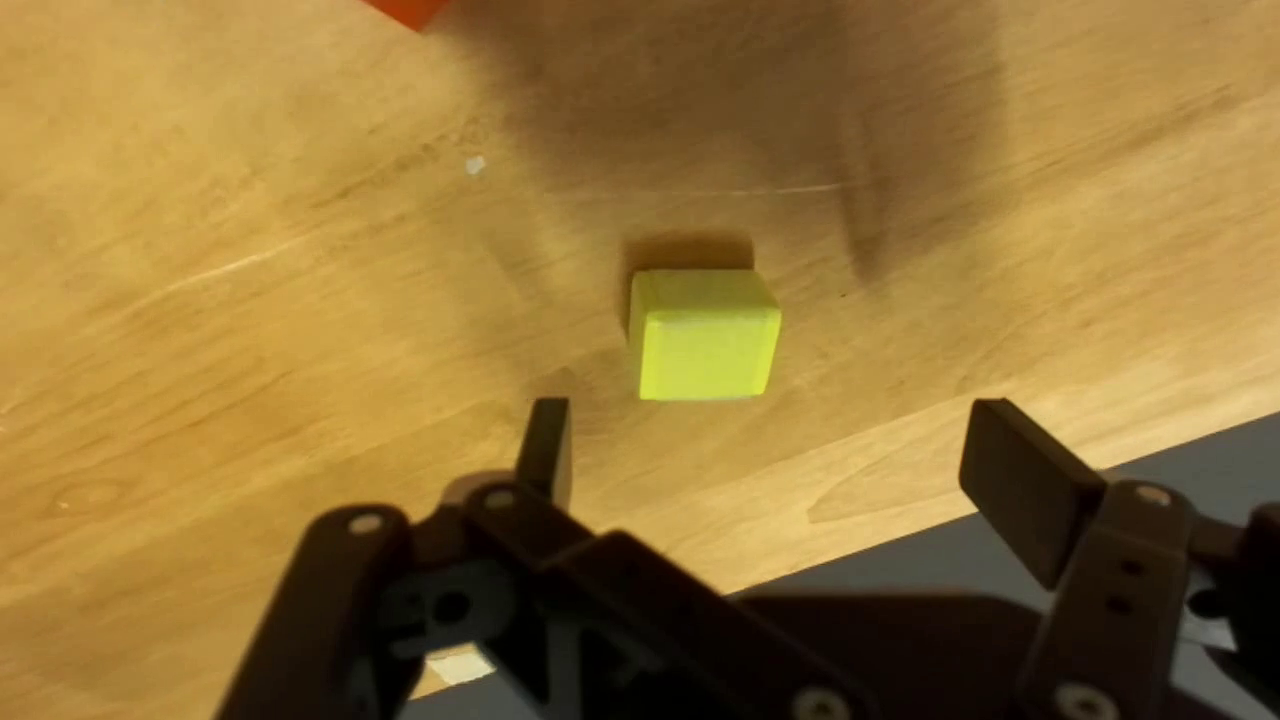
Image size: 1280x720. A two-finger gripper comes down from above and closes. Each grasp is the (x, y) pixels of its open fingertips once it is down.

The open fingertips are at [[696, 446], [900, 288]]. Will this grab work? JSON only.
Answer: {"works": false, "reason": "misses"}

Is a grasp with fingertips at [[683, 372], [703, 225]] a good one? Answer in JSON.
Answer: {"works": true}

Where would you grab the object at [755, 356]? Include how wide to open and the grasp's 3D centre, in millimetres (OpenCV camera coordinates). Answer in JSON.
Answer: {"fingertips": [[623, 360], [774, 239]], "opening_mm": 54, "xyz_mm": [14, -16, 197]}

